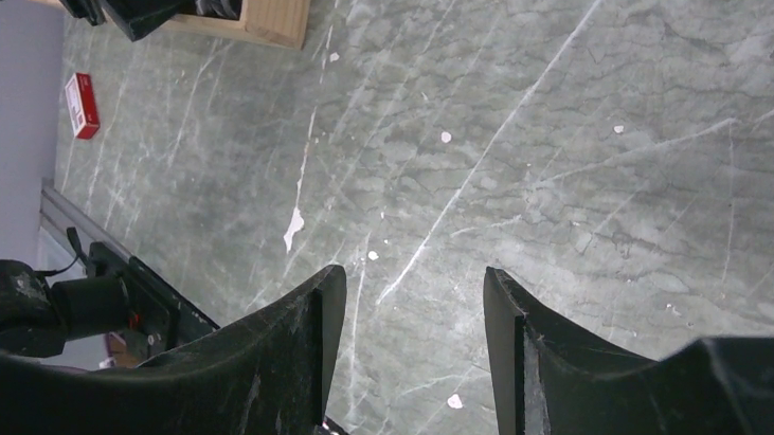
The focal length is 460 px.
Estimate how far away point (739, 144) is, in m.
0.19
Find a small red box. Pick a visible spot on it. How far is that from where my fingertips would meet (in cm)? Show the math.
Where the fingertips would meet: pixel (415, 277), depth ≈ 14.9 cm
Small red box: pixel (81, 105), depth ≈ 54.4 cm
Forward = object depth - fingertip depth = 54.4 - 14.9 = 39.5 cm
Right of the fingertips ≈ -41.6 cm
Down from the fingertips ≈ -15.5 cm
Total distance = √(forward² + right² + down²) = √(39.5² + (-41.6)² + (-15.5)²) = 59.4 cm
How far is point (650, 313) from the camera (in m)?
0.21
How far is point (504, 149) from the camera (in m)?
0.25
